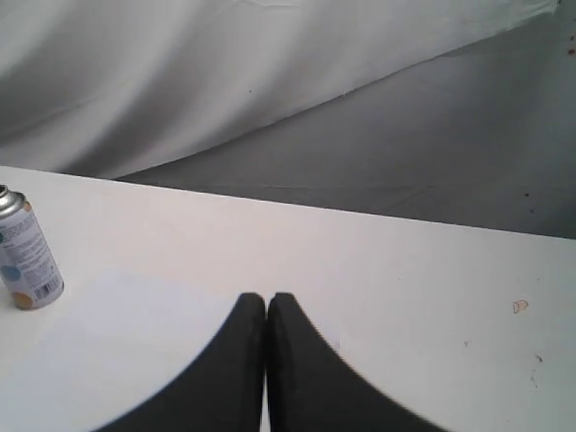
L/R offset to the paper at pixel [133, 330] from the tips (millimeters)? Left 135 mm.
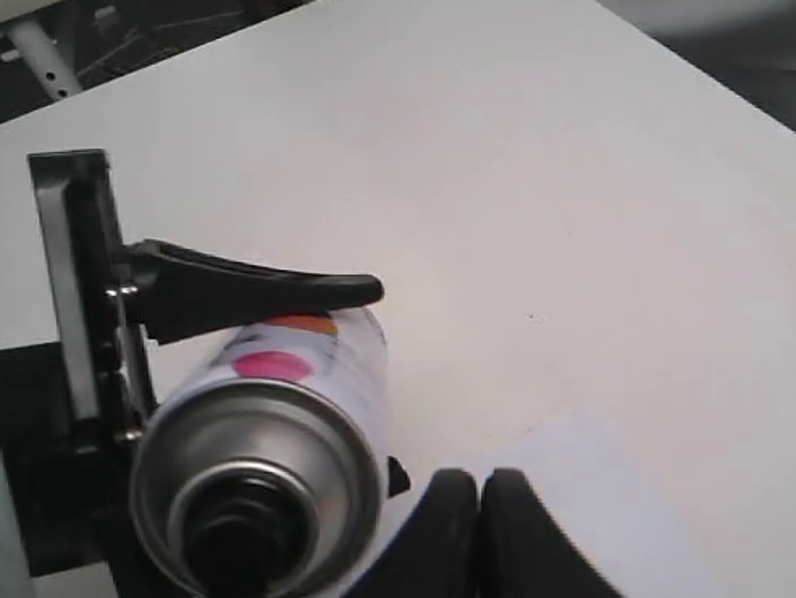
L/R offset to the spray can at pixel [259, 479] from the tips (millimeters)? Left 48 mm.
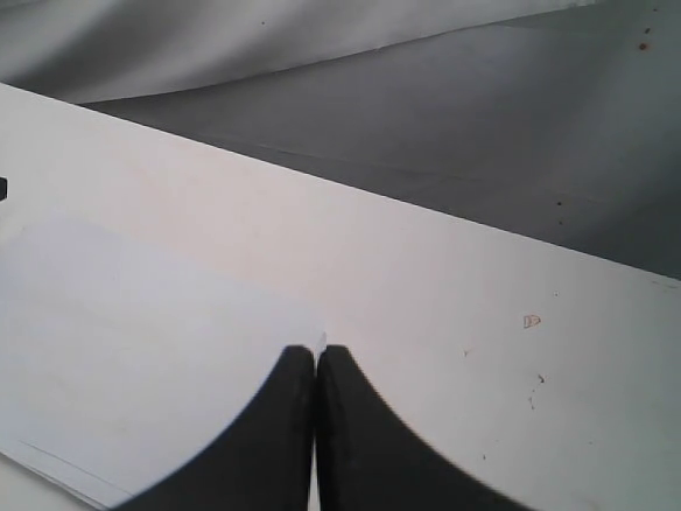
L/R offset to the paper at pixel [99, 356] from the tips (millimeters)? Left 163 mm.
